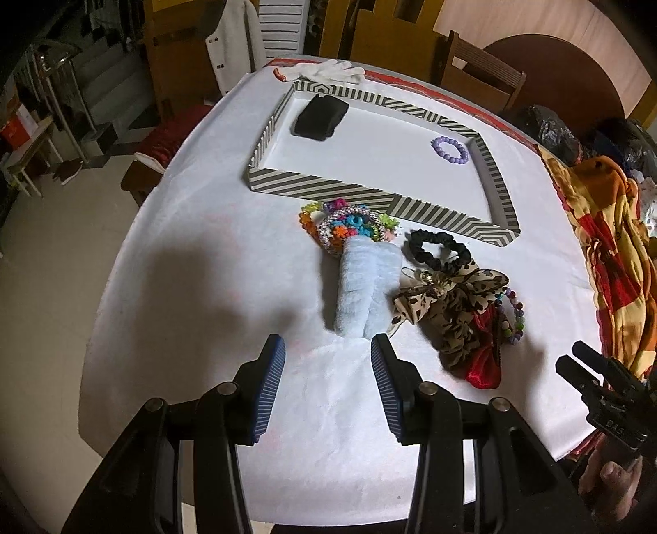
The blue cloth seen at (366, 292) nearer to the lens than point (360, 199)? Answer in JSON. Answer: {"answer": true}
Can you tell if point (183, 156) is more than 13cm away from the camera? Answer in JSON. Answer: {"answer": true}
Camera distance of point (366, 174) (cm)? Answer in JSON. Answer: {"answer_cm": 28.7}
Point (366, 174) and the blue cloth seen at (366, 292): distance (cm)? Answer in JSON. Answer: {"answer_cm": 16.8}
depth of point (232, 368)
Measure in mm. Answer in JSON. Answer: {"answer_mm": 185}
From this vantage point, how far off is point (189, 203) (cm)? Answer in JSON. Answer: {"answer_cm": 23.7}
